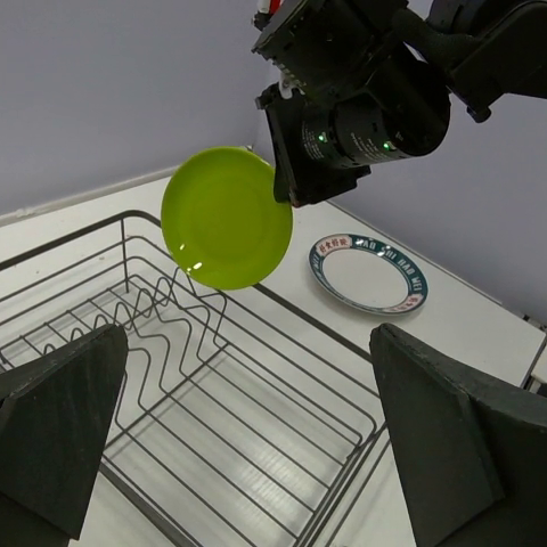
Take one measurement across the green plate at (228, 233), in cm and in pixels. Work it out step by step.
Physical size: about 14.4 cm
Edge pixels: (194, 155), (256, 281)
Apparent size = sqrt((256 - 194)^2 + (281 - 155)^2) = 140 px
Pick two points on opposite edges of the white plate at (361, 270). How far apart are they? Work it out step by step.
Physical size: about 19.7 cm
Edge pixels: (311, 253), (427, 296)
Apparent size = sqrt((427 - 311)^2 + (296 - 253)^2) = 124 px
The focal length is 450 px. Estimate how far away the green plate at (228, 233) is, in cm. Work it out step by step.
Depth = focal length * physical size / apparent size = 450 * 14.4 / 140 = 46.3 cm
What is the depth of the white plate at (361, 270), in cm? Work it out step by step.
Depth = focal length * physical size / apparent size = 450 * 19.7 / 124 = 71.5 cm
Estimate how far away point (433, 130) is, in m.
0.264
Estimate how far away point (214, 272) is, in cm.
48.4
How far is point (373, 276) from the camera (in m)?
0.740
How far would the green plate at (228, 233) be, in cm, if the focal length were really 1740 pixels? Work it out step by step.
Depth = focal length * physical size / apparent size = 1740 * 14.4 / 140 = 179.0 cm
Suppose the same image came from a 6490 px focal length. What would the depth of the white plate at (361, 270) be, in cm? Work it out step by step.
Depth = focal length * physical size / apparent size = 6490 * 19.7 / 124 = 1031.1 cm
